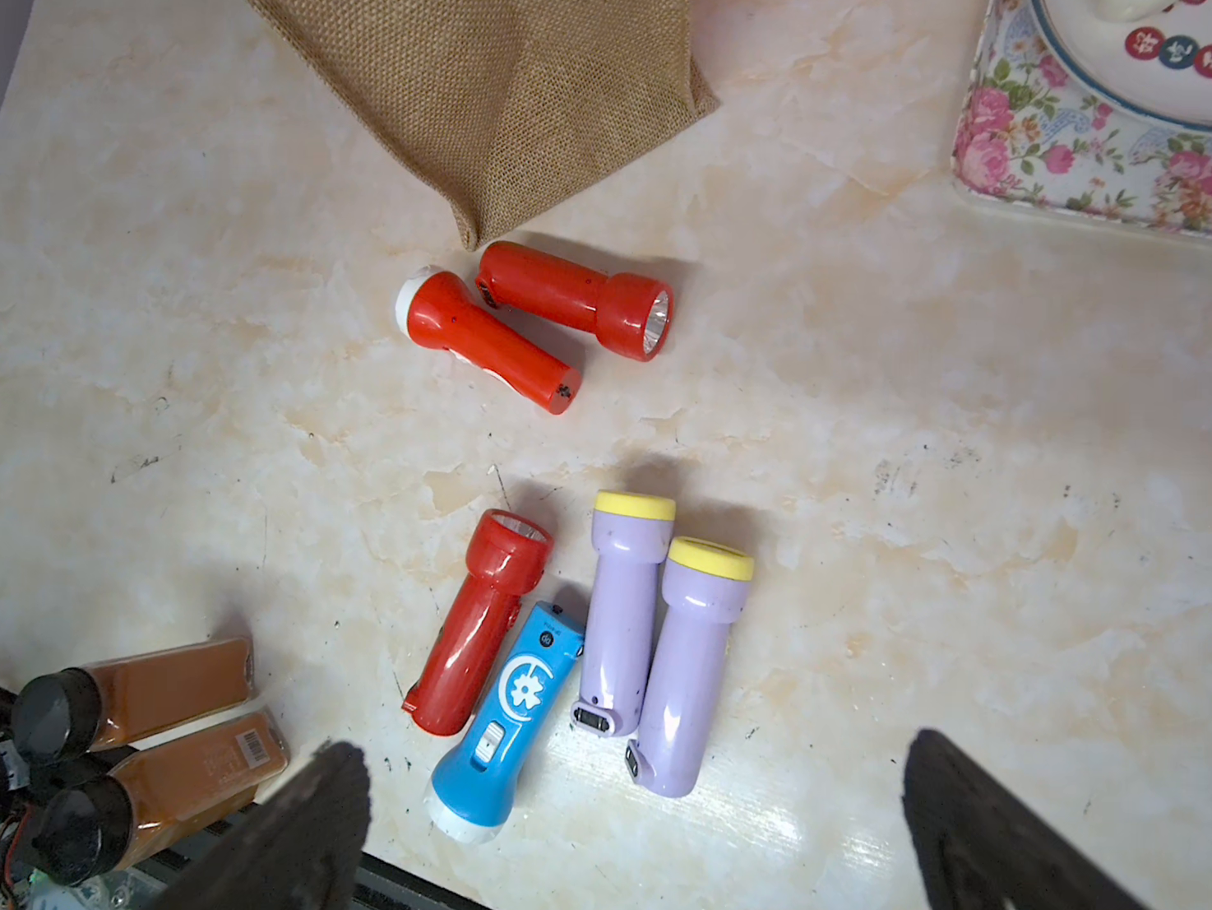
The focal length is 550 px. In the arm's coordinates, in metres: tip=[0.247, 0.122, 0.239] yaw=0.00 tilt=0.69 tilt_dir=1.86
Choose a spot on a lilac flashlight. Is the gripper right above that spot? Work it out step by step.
Lilac flashlight: at (707, 579)
Where the gripper would land: (724, 638)
Gap right in the image ≈ -0.007 m
Gap up in the image ≈ 0.028 m
Image right, in the arm's axes = (cos(yaw), sin(yaw)) = (cos(0.00), sin(0.00)) = (1.000, 0.000)
Image up, in the arm's axes = (-sin(yaw), cos(yaw)) = (0.000, 1.000)
Move = gap right · image right + gap up · image up = -0.007 · (1.000, 0.000) + 0.028 · (0.000, 1.000) = (-0.007, 0.028) m
Goal = tip + move = (0.247, 0.122) + (-0.007, 0.028) = (0.240, 0.150) m
Length of the move = √((-0.007)² + 0.028²) = 0.029 m
Lined up (within 0.02 m)? 0.029 ≥ 0.02, so no
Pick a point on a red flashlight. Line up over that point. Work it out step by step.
Red flashlight: at (510, 545)
Where the gripper would land: (724, 638)
Gap right in the image ≈ -0.116 m
Gap up in the image ≈ 0.044 m
Image right, in the arm's axes = (cos(yaw), sin(yaw)) = (cos(0.00), sin(0.00)) = (1.000, 0.000)
Image up, in the arm's axes = (-sin(yaw), cos(yaw)) = (0.000, 1.000)
Move = gap right · image right + gap up · image up = -0.116 · (1.000, 0.000) + 0.044 · (0.000, 1.000) = (-0.116, 0.044) m
Goal = tip + move = (0.247, 0.122) + (-0.116, 0.044) = (0.131, 0.166) m
Length of the move = √((-0.116)² + 0.044²) = 0.124 m
Lined up before the move (within 0.02 m)? 0.124 ≥ 0.02, so no
